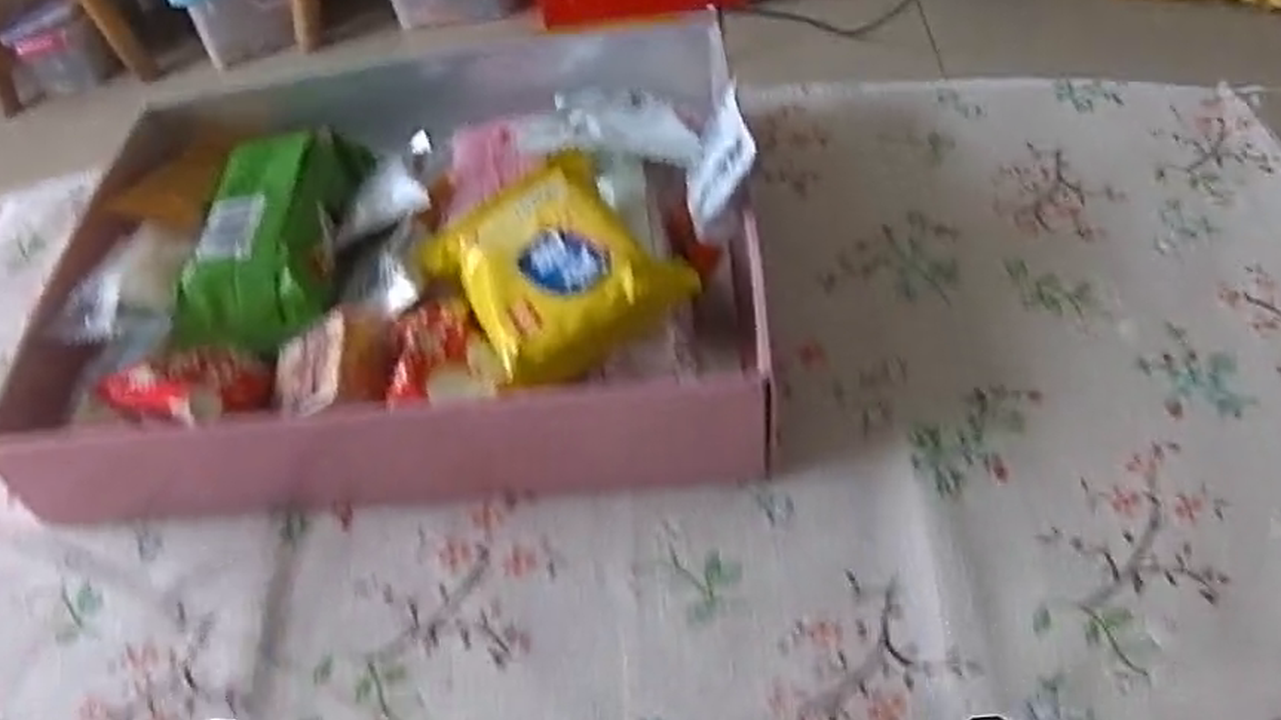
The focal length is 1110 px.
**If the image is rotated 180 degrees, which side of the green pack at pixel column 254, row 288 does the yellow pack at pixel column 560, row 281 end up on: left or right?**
Left

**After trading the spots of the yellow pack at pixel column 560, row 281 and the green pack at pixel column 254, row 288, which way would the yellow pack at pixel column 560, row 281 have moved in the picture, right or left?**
Left

